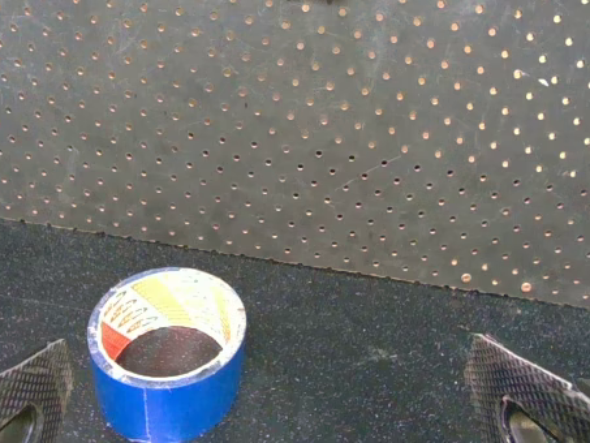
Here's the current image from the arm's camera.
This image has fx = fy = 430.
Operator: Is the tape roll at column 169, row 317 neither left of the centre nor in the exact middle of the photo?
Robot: no
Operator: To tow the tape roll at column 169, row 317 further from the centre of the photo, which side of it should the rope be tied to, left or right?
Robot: left
